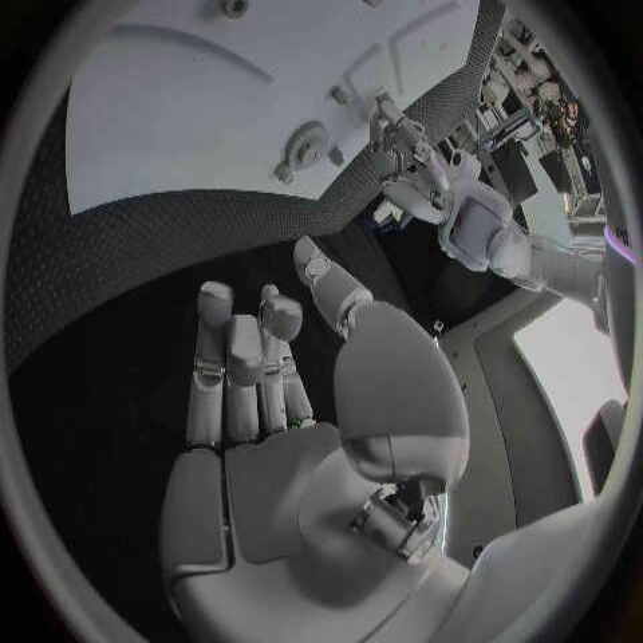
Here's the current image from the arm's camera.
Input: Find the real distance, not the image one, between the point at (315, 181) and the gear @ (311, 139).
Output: about 4.8 in
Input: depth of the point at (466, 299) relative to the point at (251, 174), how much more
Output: about 114.6 in
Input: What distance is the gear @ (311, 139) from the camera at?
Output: about 6.7 in
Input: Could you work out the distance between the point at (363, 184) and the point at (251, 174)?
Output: about 14.7 in
